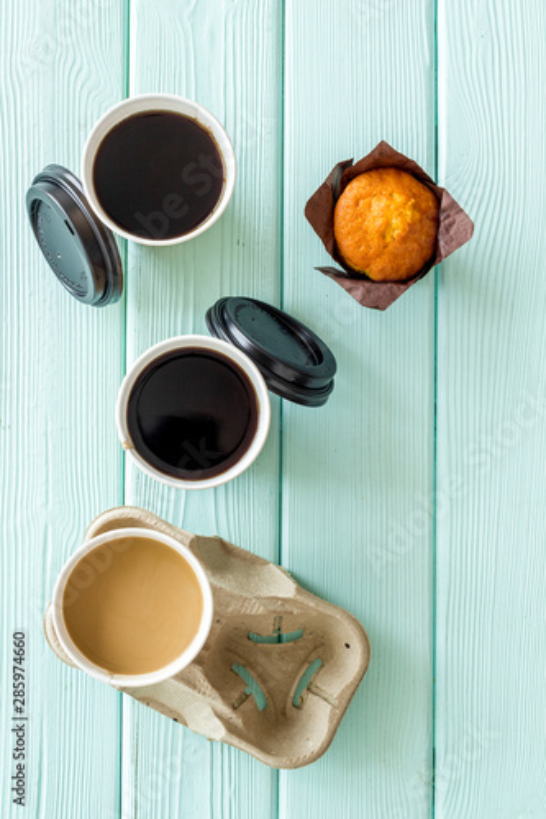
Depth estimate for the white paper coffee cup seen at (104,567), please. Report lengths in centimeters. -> Approximately 78.0 cm
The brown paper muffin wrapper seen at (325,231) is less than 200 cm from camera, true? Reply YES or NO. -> YES
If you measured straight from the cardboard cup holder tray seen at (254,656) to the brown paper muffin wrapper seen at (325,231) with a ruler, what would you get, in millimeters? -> Approximately 278 mm
